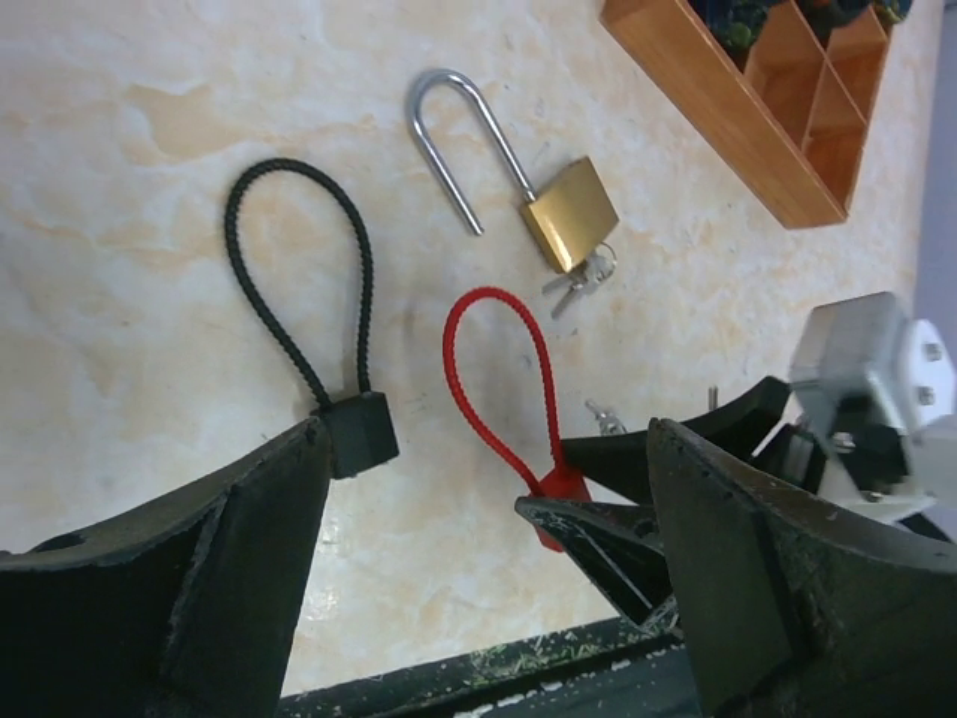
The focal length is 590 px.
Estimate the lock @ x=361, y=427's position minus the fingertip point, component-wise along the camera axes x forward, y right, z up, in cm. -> (10.8, -5.6, -1.0)
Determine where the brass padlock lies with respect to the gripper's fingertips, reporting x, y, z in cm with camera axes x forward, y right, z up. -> (17.9, 4.6, 9.9)
